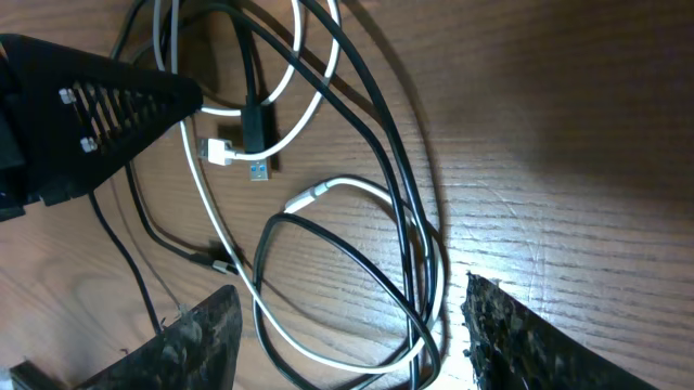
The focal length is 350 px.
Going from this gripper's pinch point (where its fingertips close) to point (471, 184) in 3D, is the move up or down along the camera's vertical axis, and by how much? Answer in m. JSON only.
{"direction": "up", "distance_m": 0.038}

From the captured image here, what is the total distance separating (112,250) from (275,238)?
0.206 m

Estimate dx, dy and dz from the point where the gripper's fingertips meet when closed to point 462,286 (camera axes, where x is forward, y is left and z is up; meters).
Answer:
(0.057, -0.052, -0.006)

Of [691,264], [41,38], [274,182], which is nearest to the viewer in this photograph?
[691,264]

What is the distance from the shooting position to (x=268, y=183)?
0.654ft

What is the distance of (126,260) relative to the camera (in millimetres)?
307

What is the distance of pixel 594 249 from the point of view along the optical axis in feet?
0.405

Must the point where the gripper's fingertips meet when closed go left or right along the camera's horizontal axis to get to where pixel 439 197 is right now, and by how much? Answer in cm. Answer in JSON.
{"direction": "right", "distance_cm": 4.1}

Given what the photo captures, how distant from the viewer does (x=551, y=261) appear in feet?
0.431

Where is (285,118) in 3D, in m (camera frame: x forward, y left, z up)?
(0.184, 0.030, 0.039)

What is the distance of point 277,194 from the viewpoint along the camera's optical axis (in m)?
0.197

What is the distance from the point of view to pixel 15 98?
0.436 ft

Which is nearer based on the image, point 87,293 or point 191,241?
point 191,241

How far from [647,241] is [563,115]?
5.0 centimetres

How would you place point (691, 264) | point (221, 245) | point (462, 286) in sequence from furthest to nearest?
1. point (221, 245)
2. point (462, 286)
3. point (691, 264)

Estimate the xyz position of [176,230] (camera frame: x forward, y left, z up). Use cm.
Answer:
(25.6, 12.2, -2.7)

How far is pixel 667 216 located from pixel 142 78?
0.217 m

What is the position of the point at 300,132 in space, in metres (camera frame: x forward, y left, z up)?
(0.181, 0.022, 0.031)

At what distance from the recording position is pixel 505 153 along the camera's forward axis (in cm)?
13.3

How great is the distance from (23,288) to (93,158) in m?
0.474

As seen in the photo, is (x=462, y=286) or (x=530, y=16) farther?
(x=462, y=286)

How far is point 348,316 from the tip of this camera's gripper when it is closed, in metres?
0.098

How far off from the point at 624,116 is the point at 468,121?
4.9 centimetres

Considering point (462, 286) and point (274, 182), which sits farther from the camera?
point (274, 182)

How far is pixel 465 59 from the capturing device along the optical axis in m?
0.134

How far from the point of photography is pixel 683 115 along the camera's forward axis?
0.105 meters

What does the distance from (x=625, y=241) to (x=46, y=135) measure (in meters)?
0.220
